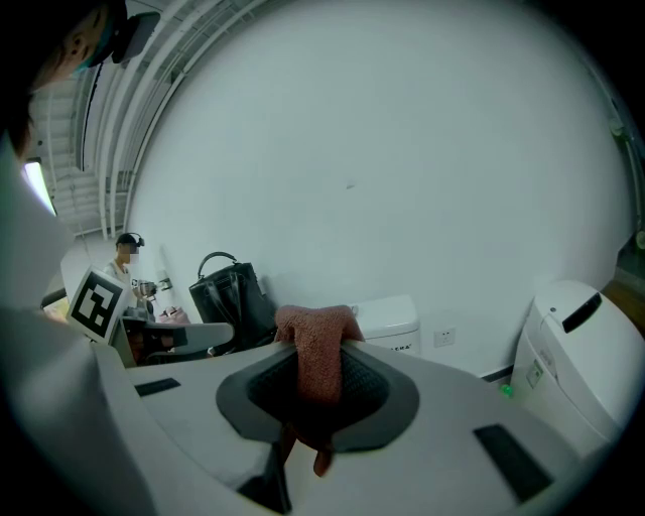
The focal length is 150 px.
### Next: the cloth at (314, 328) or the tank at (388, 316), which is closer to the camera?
Pretty sure it's the cloth.

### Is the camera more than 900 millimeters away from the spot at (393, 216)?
No.

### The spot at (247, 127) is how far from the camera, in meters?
About 0.479 meters from the camera.

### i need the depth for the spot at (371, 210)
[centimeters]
That's 42.7 centimeters.

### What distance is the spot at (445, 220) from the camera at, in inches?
Somewhere near 14.1 inches.

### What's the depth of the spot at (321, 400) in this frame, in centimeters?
It's about 7.7 centimeters away.

